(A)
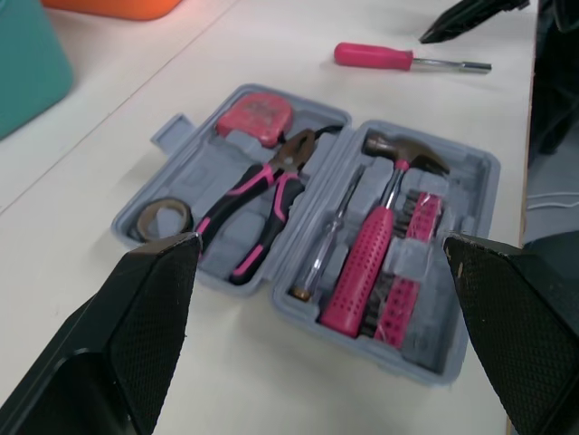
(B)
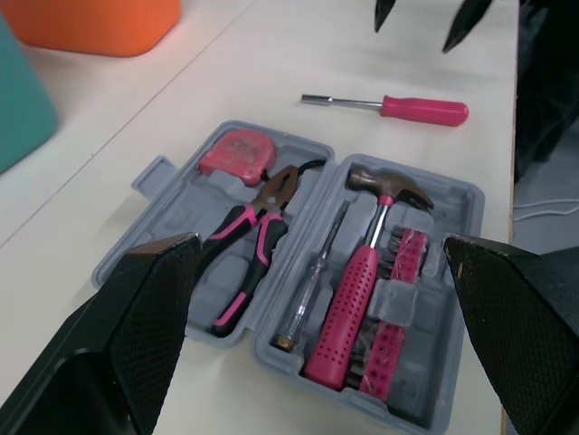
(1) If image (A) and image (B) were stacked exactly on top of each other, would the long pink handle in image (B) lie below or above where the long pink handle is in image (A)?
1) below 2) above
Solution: 2
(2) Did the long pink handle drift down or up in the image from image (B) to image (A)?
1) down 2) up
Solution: 1
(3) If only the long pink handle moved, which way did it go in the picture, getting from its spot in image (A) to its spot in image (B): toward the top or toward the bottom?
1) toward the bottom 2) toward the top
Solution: 2
